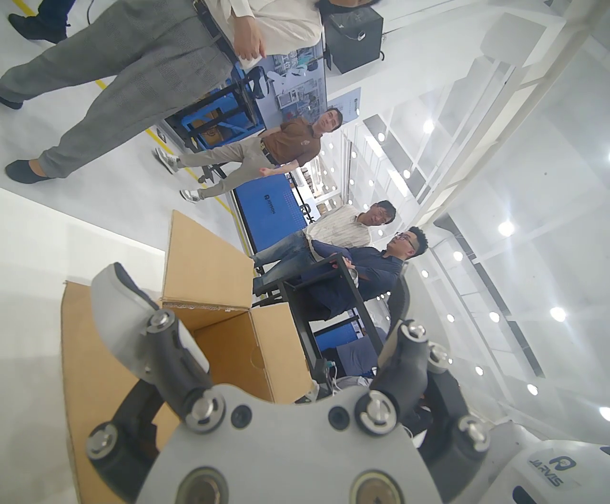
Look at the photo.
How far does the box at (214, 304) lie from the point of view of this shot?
0.37 m
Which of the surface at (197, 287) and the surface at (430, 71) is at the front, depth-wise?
The surface at (197, 287)
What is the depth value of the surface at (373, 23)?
2.62 m
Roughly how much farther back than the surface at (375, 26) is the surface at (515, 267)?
1.68 m
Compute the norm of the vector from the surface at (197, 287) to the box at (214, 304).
0.06 m
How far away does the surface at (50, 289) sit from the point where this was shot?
0.28 m
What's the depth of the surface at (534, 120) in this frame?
3.53 m
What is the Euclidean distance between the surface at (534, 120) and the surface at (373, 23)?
3.34 m
